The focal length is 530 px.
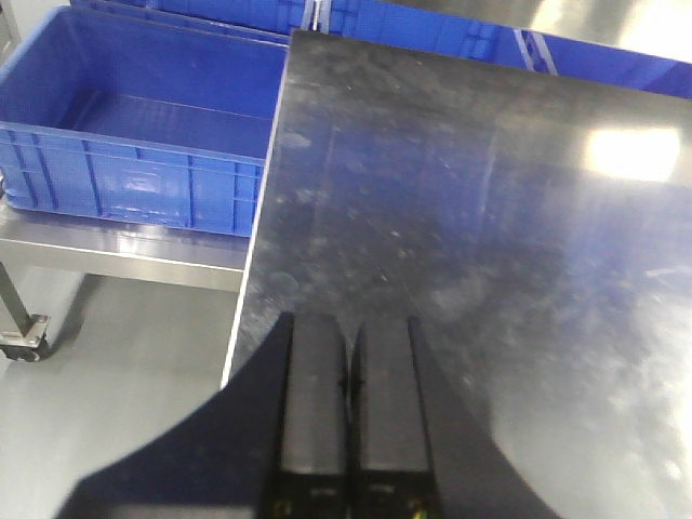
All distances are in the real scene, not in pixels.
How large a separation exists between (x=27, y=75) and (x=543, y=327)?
2.561 feet

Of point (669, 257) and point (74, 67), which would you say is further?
point (74, 67)

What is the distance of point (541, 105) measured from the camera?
1.341 ft

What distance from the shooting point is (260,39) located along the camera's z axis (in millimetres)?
923

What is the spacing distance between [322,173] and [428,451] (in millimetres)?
261

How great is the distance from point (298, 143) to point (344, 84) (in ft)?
0.238

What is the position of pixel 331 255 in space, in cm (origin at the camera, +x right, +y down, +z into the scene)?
(-0.1, 1.1, 28.3)

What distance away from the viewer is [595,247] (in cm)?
33.3

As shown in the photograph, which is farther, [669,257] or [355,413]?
[669,257]

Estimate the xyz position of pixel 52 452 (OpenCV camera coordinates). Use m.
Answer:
(-0.467, 0.361, 0.893)

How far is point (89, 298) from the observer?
41.45 inches

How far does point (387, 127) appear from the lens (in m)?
0.367

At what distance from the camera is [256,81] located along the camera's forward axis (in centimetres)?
93.0

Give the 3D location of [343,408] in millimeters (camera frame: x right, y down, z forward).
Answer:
(2, 29, 90)

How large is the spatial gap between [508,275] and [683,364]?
9.8cm

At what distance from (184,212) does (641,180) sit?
0.566 m

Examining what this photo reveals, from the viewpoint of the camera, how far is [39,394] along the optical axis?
3.086ft

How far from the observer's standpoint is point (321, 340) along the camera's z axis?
106mm

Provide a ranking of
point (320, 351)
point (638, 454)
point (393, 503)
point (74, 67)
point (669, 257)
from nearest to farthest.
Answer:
point (393, 503), point (320, 351), point (638, 454), point (669, 257), point (74, 67)

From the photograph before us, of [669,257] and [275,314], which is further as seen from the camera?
[669,257]

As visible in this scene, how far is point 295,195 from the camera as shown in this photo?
310 millimetres

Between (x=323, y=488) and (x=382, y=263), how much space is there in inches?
8.40

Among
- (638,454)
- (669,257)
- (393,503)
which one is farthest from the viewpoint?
(669,257)
